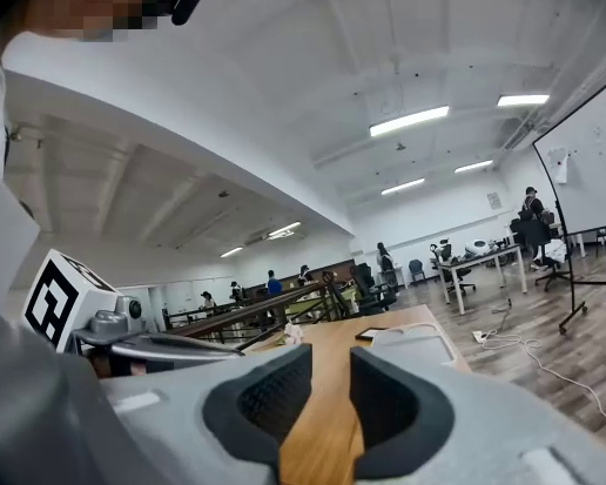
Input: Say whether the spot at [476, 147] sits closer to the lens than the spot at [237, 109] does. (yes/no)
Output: No.
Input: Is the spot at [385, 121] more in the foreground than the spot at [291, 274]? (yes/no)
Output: Yes.
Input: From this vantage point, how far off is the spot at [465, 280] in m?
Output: 3.32
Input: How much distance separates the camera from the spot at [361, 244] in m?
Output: 5.73
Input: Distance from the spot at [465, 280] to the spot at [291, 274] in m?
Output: 5.17
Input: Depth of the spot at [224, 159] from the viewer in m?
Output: 1.49
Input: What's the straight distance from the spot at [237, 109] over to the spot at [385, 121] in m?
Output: 1.99
